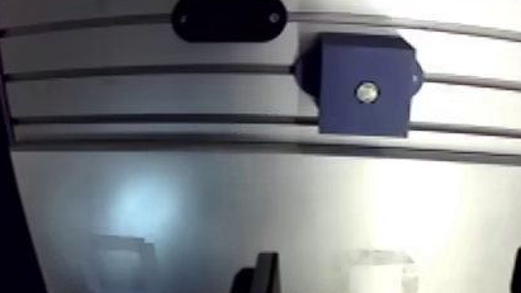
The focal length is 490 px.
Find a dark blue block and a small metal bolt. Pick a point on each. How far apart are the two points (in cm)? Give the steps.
Dark blue block: at (364, 58), depth ≈ 36.4 cm
Small metal bolt: at (368, 91), depth ≈ 37.7 cm
Offset across the image ≈ 2.4 cm
Depth offset = 37.7 - 36.4 = 1.3 cm
Distance = √(offset across the image² + depth offset²) = √(2.4² + 1.3²) = 2.7 cm
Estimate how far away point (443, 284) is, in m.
0.547
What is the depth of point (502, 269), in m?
0.536
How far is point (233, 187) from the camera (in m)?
0.487
